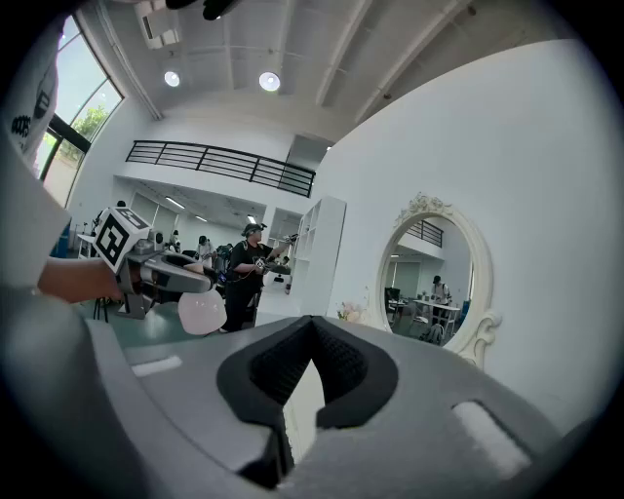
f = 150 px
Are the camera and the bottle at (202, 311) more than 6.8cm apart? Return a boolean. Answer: True
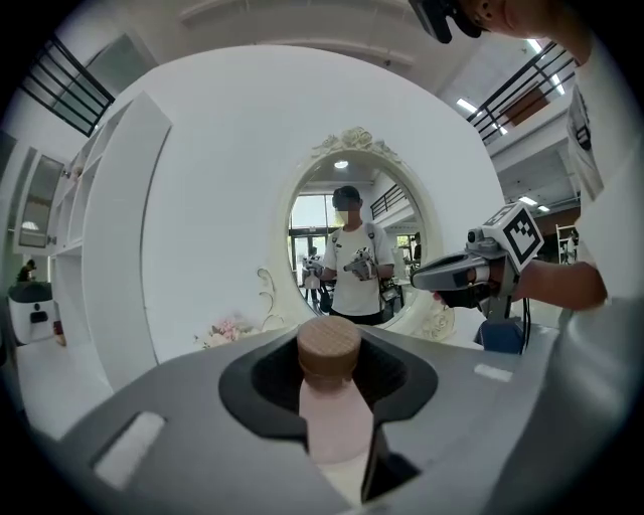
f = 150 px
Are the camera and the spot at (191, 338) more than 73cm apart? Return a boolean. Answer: False
